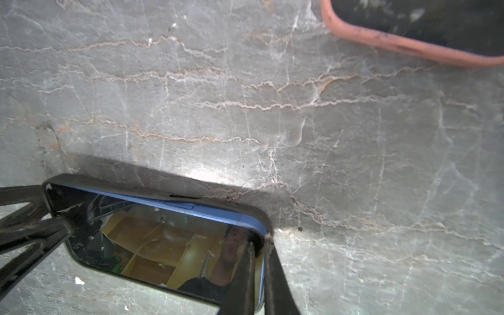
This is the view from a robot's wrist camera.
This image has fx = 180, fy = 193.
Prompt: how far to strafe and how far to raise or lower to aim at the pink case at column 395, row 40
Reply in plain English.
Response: You'd go 52 millimetres to the right and 92 millimetres up.

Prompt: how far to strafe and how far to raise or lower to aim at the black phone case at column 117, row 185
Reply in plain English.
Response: You'd go 92 millimetres to the left and 16 millimetres up.

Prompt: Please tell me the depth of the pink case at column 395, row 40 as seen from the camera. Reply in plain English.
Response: The pink case at column 395, row 40 sits about 66 millimetres away.

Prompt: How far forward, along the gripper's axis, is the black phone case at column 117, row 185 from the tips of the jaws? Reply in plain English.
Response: It's 34 millimetres.

